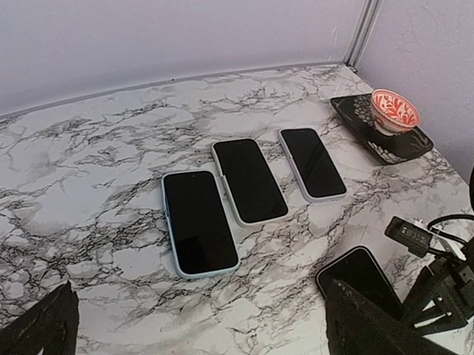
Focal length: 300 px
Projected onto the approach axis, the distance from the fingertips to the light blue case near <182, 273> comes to 16.4 cm.
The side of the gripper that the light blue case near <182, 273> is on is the left.
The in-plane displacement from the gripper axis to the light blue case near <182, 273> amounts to 2.0 cm to the left and 16.8 cm down.
